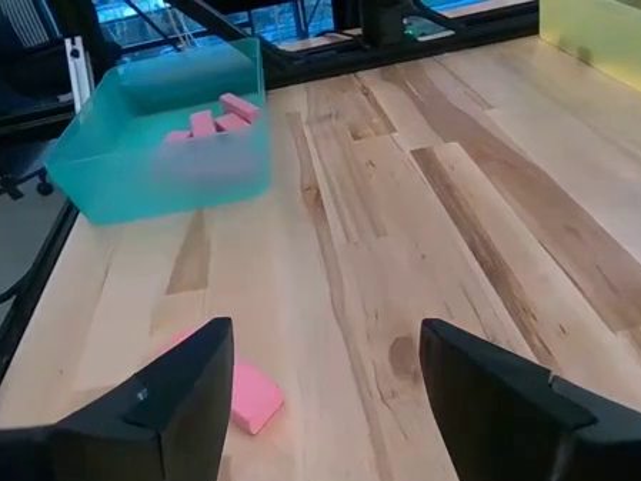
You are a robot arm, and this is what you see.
[request] would 800 mm of forward travel leave the gripper short of the pink block near (236, 106)
[reply] nope
[request] Which way must you shift to be aligned with the pink block near (236, 106): left or right?
[reply] left
[request] Where is the pink block near (236, 106) vertically relative to where my hand is pointing, in the wrist camera image?
[reply] up by 32 mm
